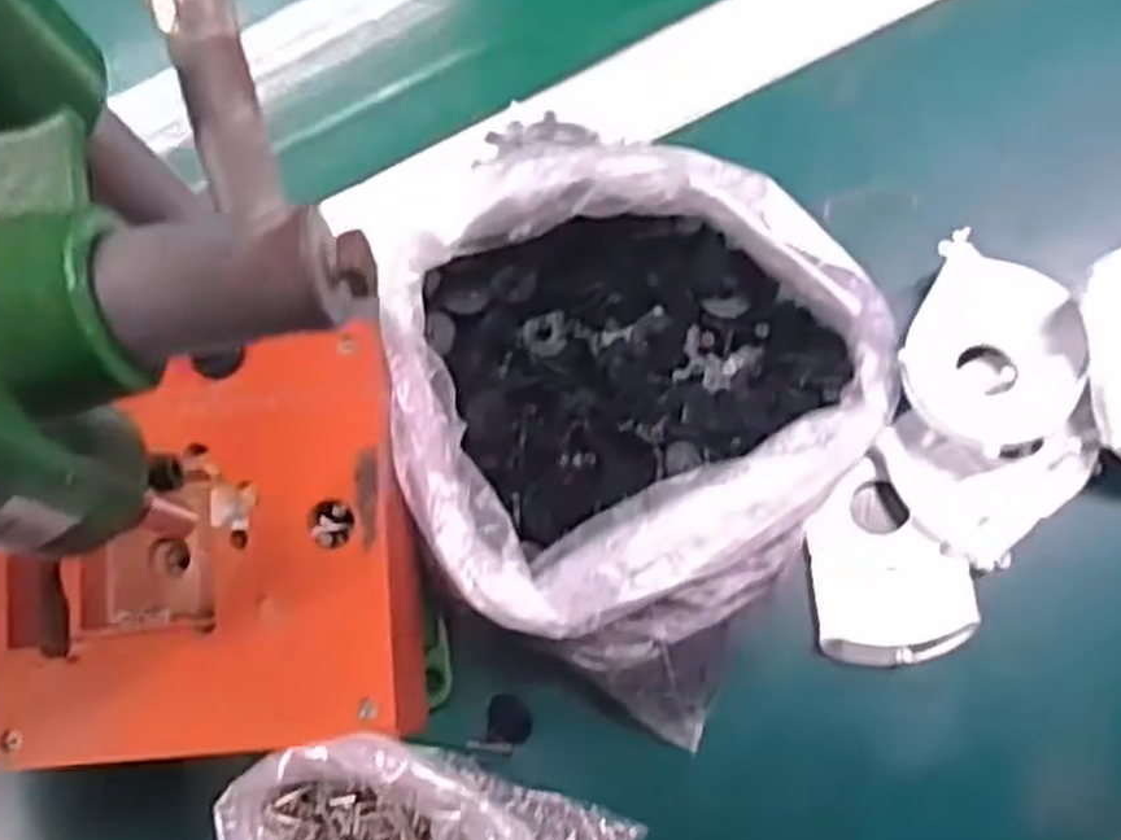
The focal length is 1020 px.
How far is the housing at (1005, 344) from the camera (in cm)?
39.8
